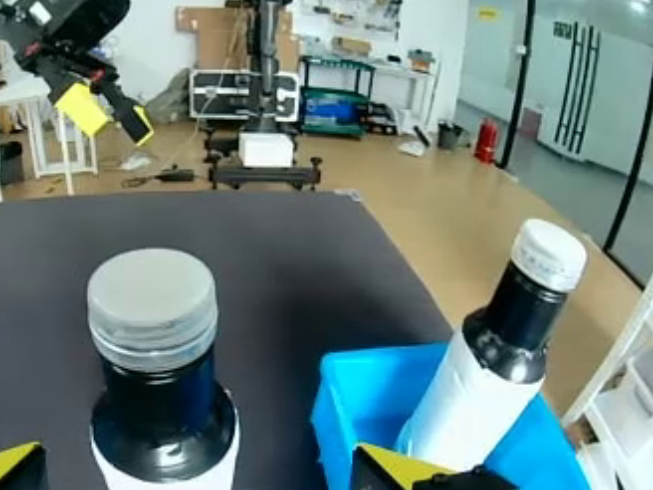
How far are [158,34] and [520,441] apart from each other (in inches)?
167.38

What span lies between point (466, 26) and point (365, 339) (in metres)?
4.971

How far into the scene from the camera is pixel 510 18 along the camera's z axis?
11.782 feet

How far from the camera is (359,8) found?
12.879ft

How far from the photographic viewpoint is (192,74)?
3.249m

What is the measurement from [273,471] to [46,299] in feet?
0.971

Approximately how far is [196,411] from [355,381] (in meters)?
0.181

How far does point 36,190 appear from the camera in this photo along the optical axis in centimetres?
223.7

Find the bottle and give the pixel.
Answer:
(166, 419)

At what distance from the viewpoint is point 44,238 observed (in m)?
0.465

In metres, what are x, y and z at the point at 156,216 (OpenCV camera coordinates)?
(-0.234, -0.044, 0.554)

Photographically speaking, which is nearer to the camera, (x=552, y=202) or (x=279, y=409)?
(x=279, y=409)

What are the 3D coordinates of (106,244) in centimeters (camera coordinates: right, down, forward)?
(-27.2, -0.7, 47.6)

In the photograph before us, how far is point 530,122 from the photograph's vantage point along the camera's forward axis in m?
3.686

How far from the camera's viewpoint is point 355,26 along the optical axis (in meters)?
4.021

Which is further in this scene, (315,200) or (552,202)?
(552,202)

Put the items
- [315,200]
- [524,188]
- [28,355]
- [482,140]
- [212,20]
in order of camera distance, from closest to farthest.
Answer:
[28,355] < [315,200] < [212,20] < [524,188] < [482,140]

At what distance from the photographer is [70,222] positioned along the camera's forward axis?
50.6 centimetres
